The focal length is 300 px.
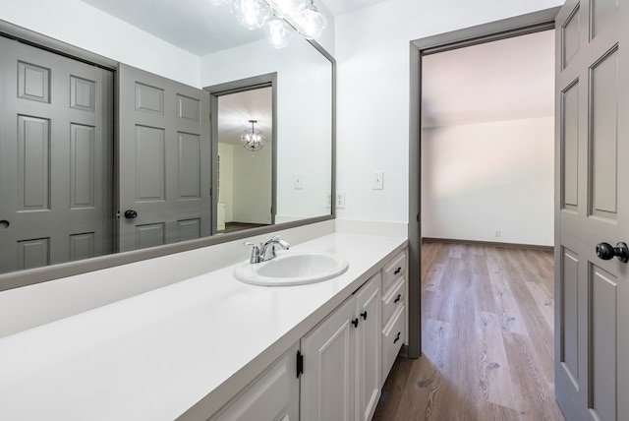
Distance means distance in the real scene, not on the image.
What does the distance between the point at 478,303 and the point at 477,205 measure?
10.7 feet

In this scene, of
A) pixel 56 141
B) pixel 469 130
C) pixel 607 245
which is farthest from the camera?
pixel 469 130

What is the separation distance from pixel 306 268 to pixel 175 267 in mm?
582

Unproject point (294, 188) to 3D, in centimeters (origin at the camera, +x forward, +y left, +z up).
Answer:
(181, 12, 13)

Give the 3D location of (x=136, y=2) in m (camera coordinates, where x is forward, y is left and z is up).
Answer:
(0.94, 0.56, 0.65)

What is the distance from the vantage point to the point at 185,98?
3.64 ft

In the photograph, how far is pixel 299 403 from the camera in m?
0.73

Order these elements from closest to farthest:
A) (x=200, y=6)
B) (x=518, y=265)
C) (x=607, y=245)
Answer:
(x=607, y=245)
(x=200, y=6)
(x=518, y=265)

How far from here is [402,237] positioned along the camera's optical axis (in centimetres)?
188

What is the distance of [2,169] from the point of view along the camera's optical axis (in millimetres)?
673

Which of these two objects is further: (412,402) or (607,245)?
(412,402)

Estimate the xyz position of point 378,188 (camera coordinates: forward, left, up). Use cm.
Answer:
(198, -42, 15)

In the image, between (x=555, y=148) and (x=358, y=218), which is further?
(x=358, y=218)

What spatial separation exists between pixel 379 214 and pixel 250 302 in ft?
4.38

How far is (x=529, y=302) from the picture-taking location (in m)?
2.86

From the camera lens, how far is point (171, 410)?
41 cm

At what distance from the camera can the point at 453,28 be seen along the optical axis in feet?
5.76

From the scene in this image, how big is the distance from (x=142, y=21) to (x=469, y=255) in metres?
5.14

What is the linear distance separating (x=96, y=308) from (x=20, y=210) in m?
0.29

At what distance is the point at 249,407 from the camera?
1.82 feet

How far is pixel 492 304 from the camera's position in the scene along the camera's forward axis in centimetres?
282

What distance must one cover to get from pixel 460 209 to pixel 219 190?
5485 millimetres

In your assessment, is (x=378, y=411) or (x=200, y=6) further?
(x=378, y=411)
